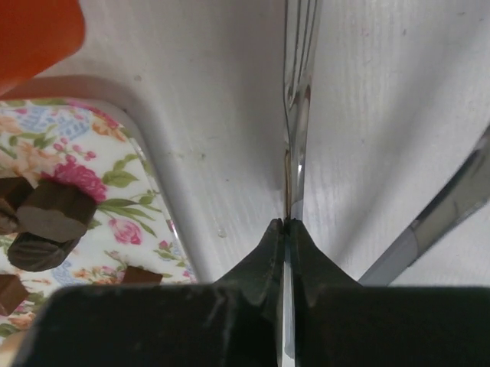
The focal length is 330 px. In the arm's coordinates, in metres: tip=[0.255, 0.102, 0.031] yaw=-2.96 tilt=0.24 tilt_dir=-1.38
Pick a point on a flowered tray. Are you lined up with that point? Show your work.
Flowered tray: pixel (55, 139)
Where the gripper would land: (288, 204)
Offset right in the image ≈ -0.097 m
Offset up in the image ≈ 0.038 m
Image right, in the arm's axes = (cos(yaw), sin(yaw)) = (cos(-2.96), sin(-2.96)) = (-0.984, -0.181)
Image up, in the arm's axes = (-sin(yaw), cos(yaw)) = (0.181, -0.984)
Move = offset right * image right + offset up * image up = -0.097 * (-0.984, -0.181) + 0.038 * (0.181, -0.984) = (0.102, -0.020) m
New position = tip + move = (0.255, 0.102) + (0.102, -0.020) = (0.357, 0.082) m
Distance to move = sqrt(0.102^2 + (-0.020)^2) = 0.104 m
Lined up (within 0.02 m)? 0.104 >= 0.02, so no
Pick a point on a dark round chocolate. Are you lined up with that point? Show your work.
Dark round chocolate: pixel (37, 254)
Where the gripper would land: (288, 204)
Offset right in the image ≈ -0.122 m
Offset up in the image ≈ -0.017 m
Image right, in the arm's axes = (cos(yaw), sin(yaw)) = (cos(-2.96), sin(-2.96)) = (-0.984, -0.181)
Image up, in the arm's axes = (-sin(yaw), cos(yaw)) = (0.181, -0.984)
Move = offset right * image right + offset up * image up = -0.122 * (-0.984, -0.181) + (-0.017) * (0.181, -0.984) = (0.117, 0.039) m
New position = tip + move = (0.255, 0.102) + (0.117, 0.039) = (0.372, 0.141) m
Distance to move = sqrt(0.117^2 + 0.039^2) = 0.123 m
Lined up (within 0.02 m)? 0.123 >= 0.02, so no
